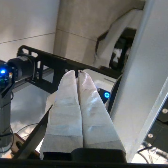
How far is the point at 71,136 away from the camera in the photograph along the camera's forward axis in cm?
7.3

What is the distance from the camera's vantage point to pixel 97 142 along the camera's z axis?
0.241 ft

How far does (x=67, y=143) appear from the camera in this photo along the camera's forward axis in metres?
0.07

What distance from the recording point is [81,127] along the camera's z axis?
7.8 cm

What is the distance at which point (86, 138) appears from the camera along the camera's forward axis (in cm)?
7.5

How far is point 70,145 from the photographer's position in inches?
2.76

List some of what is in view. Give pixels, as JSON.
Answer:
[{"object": "silver door", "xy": [149, 58]}]

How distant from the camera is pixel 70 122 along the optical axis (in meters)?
0.08
